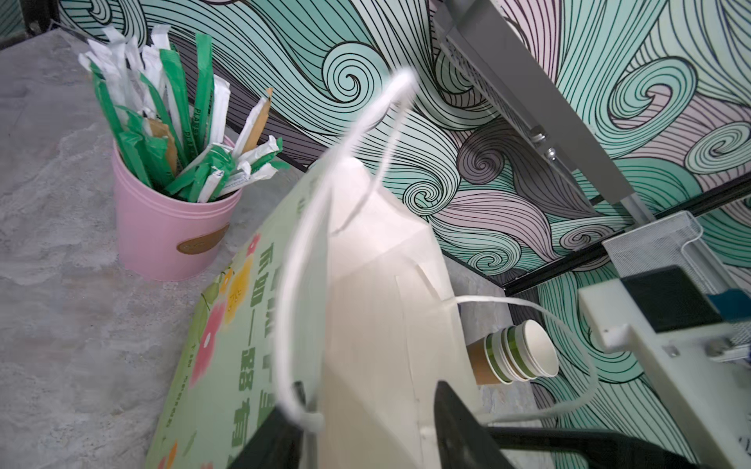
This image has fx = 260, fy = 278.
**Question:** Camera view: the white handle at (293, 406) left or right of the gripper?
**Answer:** left

